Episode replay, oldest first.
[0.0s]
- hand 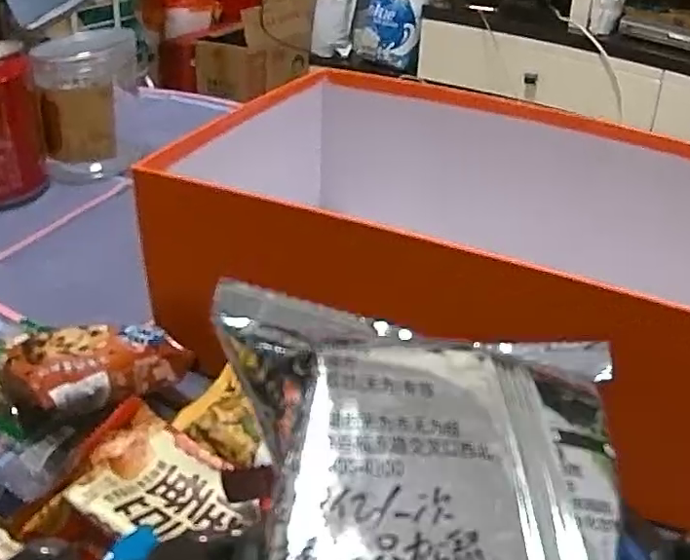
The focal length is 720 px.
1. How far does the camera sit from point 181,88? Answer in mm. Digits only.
1742
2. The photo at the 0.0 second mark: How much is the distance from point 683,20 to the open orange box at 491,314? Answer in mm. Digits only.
1461
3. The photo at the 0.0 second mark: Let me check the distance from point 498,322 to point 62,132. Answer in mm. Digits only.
399
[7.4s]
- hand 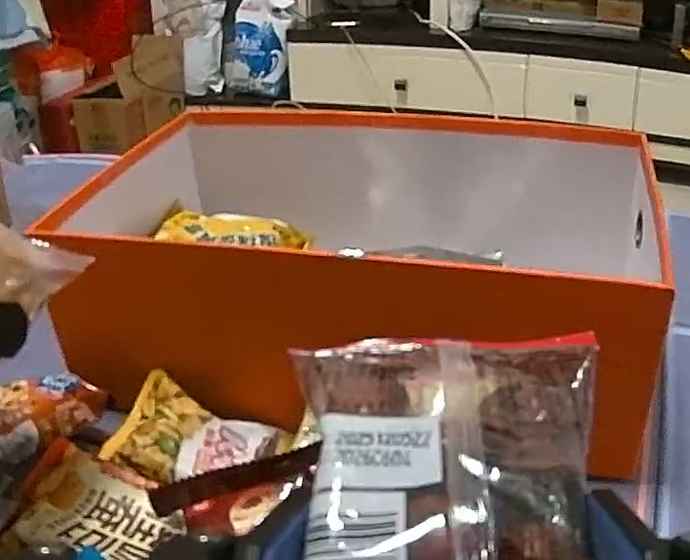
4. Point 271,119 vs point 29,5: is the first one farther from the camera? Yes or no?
no
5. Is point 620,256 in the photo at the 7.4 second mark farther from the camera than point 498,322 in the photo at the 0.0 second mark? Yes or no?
yes
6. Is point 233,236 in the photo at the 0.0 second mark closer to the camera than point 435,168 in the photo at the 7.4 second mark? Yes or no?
yes
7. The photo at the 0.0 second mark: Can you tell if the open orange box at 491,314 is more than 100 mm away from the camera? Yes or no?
yes
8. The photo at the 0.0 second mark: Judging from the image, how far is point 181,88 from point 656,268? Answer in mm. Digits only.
1559
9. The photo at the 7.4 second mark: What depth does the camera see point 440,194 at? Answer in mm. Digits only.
426
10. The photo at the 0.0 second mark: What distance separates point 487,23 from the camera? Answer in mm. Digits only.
1539
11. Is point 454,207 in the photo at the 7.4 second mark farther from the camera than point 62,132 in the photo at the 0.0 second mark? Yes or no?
no
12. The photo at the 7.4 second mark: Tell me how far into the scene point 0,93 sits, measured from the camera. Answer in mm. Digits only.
1400
